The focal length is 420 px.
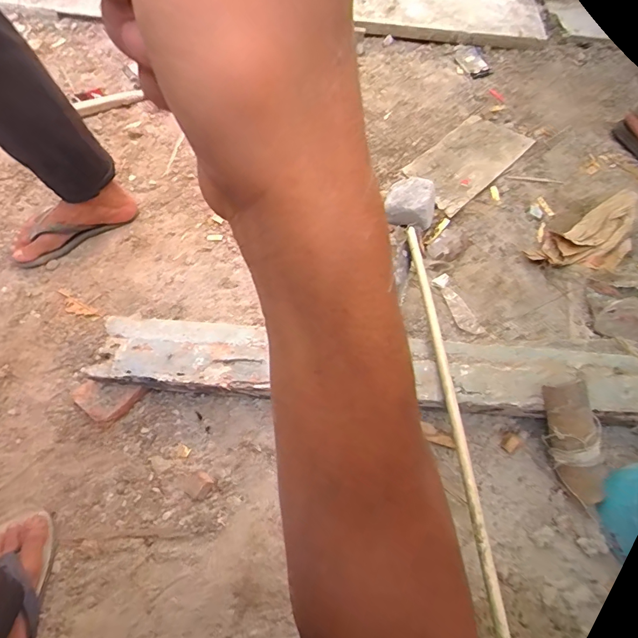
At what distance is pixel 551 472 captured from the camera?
663 mm

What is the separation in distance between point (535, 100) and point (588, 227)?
1.561ft

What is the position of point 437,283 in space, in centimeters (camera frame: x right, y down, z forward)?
(23.3, -7.0, 82.4)

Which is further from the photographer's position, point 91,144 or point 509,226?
point 509,226

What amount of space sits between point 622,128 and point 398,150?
57.8 centimetres

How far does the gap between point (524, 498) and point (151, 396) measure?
61.9 cm

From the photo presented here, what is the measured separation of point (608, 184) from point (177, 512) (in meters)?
1.118

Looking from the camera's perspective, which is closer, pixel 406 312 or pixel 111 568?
pixel 111 568

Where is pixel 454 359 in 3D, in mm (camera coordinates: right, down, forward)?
(218, 65, 677)

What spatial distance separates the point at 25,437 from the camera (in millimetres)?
671

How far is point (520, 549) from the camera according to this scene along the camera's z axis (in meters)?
0.607

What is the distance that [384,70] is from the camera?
1.213 m

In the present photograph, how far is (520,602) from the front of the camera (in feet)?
1.700

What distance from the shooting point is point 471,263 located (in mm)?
847

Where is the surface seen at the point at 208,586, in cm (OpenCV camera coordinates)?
(-14.6, 35.5, 55.9)

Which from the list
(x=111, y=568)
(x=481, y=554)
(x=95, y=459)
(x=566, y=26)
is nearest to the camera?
(x=481, y=554)

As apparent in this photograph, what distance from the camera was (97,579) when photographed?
1.871ft

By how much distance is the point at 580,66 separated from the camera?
1.211 meters

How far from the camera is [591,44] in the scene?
124.1 cm

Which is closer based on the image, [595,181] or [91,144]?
[91,144]

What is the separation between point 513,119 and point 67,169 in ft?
3.461

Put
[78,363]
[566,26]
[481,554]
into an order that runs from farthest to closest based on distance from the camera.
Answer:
[566,26], [78,363], [481,554]

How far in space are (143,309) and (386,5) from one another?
1.225 m
